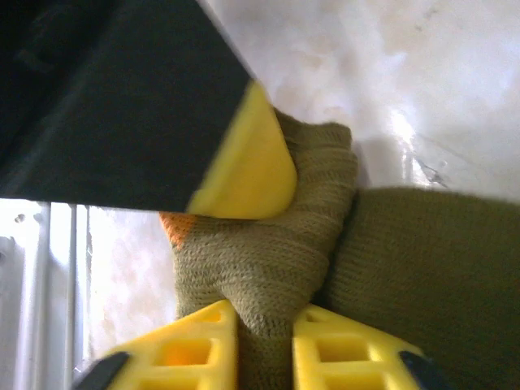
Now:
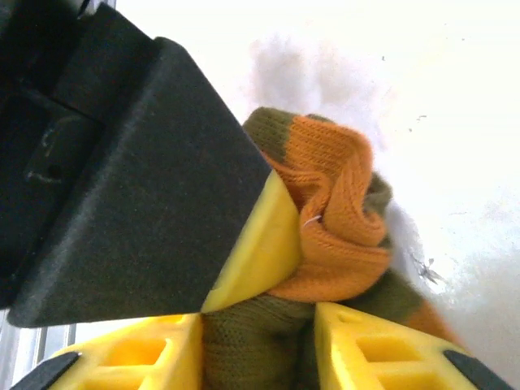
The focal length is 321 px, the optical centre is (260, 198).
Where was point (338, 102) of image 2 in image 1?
[337, 10]
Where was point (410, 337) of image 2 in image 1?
on the gripper
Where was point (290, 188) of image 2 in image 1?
moved
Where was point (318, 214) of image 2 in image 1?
moved
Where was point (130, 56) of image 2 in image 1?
out of view
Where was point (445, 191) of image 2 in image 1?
[459, 89]
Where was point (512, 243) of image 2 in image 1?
out of view
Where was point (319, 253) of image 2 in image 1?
moved
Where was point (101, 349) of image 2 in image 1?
on the gripper
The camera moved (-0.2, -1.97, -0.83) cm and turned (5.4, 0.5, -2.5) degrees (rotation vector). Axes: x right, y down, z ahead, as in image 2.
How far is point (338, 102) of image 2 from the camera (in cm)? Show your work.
Same point in image 1: (337, 10)
Lens distortion: small
Corrected for the turn = (337, 10) rotated by (-5.4, -0.5, 2.5) degrees = (338, 52)
Disparity in y = 52 − 102 = -50 px
Pixels from centre = 52 − 198 = -146 px
Depth = (focal length × move down − pixels from centre × move ahead) / disparity = (321 × (-1.97) − (-146) × (-0.83)) / (-50) = (-632.37 − 121.18) / (-50) = -753.55 / (-50) = 15.1 cm
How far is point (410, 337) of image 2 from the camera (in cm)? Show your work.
Same point in image 1: it moves with the camera, so can't triangulate
Depth ≈ 6.9 cm
